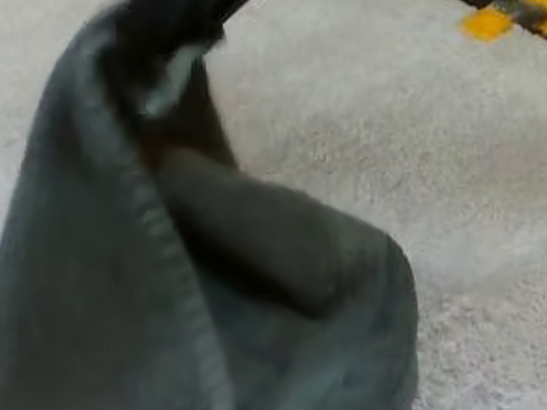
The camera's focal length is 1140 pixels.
Input: Which is closest to the camera between the spot at (261, 238) and the spot at (253, 105)?
Output: spot at (261, 238)
Input: Which is closest to the camera between the spot at (274, 173) and the spot at (81, 165)?
Output: spot at (81, 165)
Input: Which is closest to the camera between the spot at (407, 246) and the spot at (40, 206)?
Output: spot at (40, 206)
Input: Judging from the image, how far is the spot at (407, 246) from the spot at (338, 272) (m)? Digits only.
Output: 0.060
Input: Along the viewing direction, how far away is the spot at (338, 272) (m)? Digits only.
Output: 0.506
Input: I'm wondering how far the spot at (40, 206) is from the spot at (81, 165). [m] Digits only.
Output: 0.024
